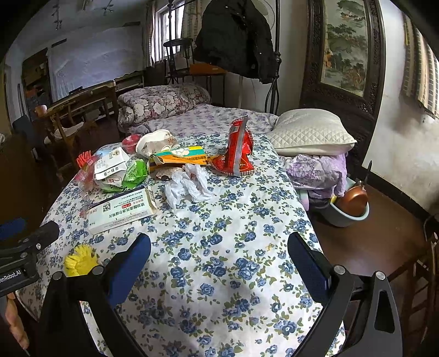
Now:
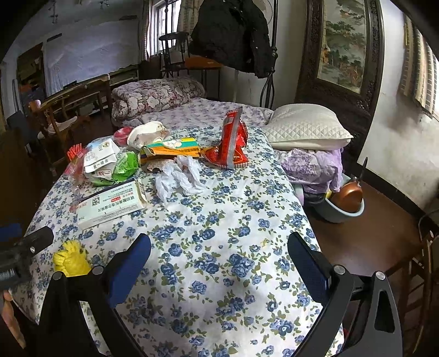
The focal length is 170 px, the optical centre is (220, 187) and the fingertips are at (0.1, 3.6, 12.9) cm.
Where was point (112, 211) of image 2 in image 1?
[123, 217]
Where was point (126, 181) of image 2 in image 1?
[136, 189]
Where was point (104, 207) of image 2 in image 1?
[115, 213]
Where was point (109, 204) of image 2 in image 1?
[120, 210]
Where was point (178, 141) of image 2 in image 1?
[186, 149]
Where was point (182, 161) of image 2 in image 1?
[190, 169]
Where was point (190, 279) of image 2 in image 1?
[199, 282]
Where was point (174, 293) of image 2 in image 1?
[183, 295]
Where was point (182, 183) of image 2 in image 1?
[190, 190]
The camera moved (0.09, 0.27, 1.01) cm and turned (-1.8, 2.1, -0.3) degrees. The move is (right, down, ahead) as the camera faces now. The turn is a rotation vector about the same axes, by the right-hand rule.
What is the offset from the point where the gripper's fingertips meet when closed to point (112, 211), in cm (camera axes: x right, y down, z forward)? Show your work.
Match in image 1: (123, 217)
Lens distortion: too large to triangulate
Depth ≈ 18.4 cm
Right of the camera ≈ -13.8 cm
Down from the camera ≈ 3.1 cm
Offset = (right, down, depth) - fingertips = (-13.8, 3.1, 18.4) - (0.1, 3.6, 12.9) = (-13.9, -0.5, 5.5) cm
Between the fingers? no
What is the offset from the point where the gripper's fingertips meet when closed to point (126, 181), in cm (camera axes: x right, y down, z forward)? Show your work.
Match in image 1: (136, 189)
Lens distortion: too large to triangulate
Depth ≈ 21.4 cm
Right of the camera ≈ -13.3 cm
Down from the camera ≈ -0.8 cm
Offset = (right, down, depth) - fingertips = (-13.3, -0.8, 21.4) - (0.1, 3.6, 12.9) = (-13.4, -4.4, 8.5) cm
Between the fingers? no
